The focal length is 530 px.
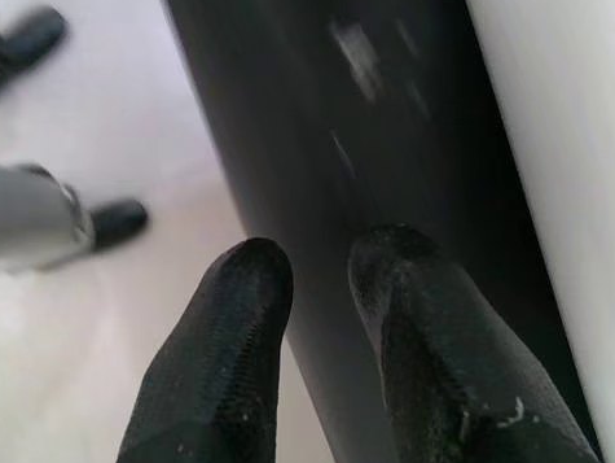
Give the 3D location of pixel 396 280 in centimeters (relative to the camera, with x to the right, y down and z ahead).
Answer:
(1.3, 0.7, 7.6)

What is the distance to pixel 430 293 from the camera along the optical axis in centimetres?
7.2

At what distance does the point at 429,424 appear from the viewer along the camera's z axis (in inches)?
2.51

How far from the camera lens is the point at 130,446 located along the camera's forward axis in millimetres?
58

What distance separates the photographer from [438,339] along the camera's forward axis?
0.066m

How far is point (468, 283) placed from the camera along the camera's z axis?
0.075 m

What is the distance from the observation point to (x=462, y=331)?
66 millimetres

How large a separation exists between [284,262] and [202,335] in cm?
2.5

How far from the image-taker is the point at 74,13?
64.3cm

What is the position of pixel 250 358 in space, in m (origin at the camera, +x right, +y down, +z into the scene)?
(-0.007, 0.016, 0.066)

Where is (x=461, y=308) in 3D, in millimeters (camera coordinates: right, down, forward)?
(20, 10, 70)

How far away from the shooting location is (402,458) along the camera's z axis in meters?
0.074

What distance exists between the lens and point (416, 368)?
0.067 meters

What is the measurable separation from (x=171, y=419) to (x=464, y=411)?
32 millimetres

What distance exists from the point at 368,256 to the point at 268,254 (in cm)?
1.6
